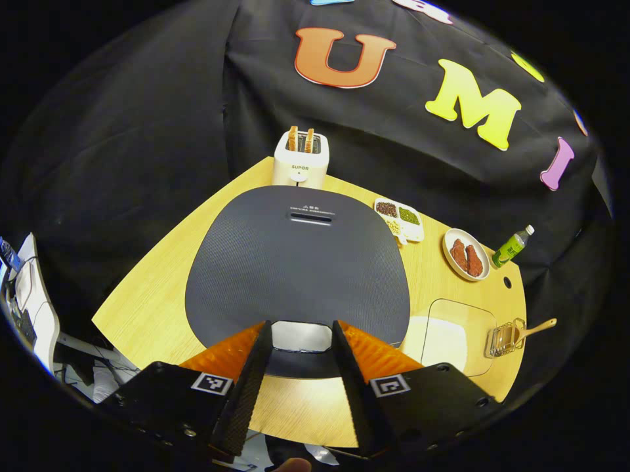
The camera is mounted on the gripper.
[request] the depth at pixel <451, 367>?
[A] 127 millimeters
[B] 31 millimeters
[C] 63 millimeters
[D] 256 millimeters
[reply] C
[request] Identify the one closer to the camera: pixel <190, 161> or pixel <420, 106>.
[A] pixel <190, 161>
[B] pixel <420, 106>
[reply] B
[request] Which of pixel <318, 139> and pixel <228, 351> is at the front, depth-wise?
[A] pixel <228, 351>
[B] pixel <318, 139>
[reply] A
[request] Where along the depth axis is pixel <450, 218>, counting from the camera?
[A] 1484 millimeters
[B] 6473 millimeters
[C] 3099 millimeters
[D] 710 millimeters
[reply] D
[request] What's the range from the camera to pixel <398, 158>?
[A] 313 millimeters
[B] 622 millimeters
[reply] B
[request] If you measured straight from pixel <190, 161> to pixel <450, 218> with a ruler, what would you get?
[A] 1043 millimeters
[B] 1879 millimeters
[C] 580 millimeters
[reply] A
